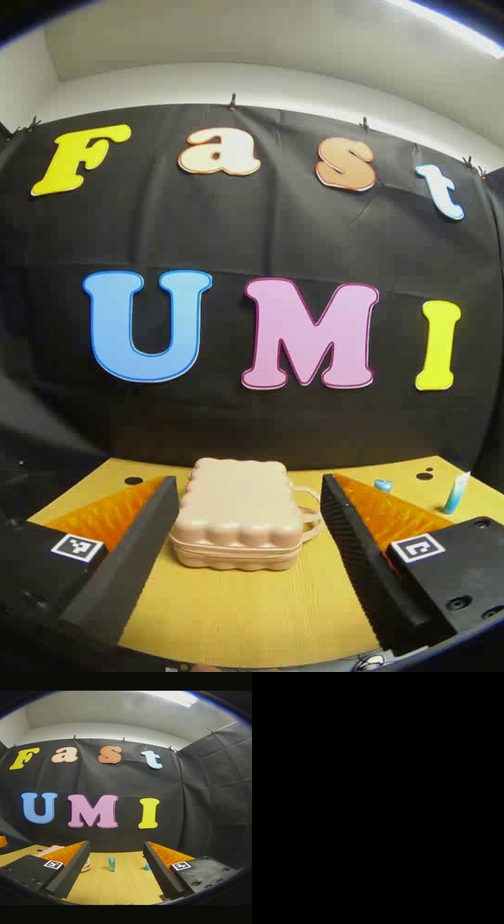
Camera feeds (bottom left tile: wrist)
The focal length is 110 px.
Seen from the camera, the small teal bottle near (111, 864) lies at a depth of 444 millimetres.
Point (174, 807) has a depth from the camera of 872 millimetres.
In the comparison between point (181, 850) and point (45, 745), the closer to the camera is point (45, 745).
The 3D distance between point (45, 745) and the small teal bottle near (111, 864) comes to 1161 millimetres.
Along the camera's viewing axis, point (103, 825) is 727 millimetres out.
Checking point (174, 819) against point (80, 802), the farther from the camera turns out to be point (174, 819).
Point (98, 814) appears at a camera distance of 725 millimetres.
